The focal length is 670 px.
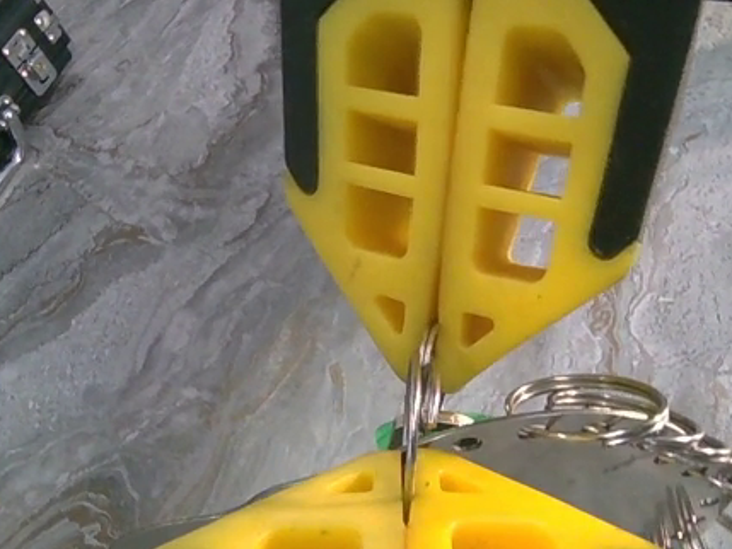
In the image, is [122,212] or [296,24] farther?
[122,212]

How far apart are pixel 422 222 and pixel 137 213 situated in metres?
0.34

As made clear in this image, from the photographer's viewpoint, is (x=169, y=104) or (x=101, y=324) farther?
(x=169, y=104)

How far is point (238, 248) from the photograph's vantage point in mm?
363

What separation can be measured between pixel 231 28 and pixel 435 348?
456mm

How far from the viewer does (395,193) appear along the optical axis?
9.4 centimetres

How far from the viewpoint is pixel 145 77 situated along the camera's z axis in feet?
1.58

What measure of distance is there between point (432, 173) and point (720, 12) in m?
0.39

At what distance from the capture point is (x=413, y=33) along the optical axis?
0.09 meters

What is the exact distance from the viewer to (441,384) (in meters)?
0.10

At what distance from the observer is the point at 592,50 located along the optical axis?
0.248 feet

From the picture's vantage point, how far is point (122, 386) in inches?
12.95

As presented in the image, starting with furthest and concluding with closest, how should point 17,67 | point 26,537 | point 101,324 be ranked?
point 17,67
point 101,324
point 26,537

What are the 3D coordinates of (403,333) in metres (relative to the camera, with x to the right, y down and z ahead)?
(0.006, 0.009, 0.102)

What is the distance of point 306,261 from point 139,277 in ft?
0.31

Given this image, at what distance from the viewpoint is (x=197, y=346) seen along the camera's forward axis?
33.2cm

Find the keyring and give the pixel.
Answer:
(606, 418)

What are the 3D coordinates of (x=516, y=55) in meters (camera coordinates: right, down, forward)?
(0.019, -0.028, 0.082)
